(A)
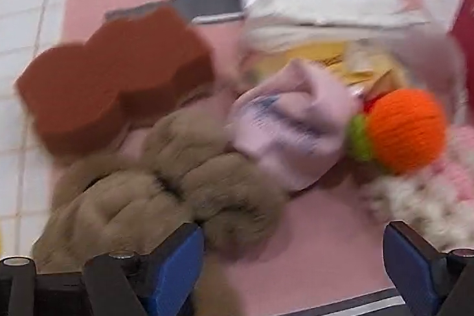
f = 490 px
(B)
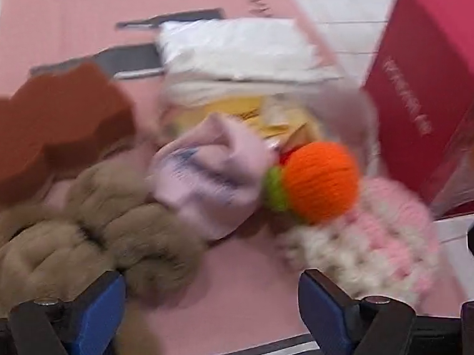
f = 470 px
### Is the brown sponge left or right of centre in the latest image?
Left

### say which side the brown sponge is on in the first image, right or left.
Left

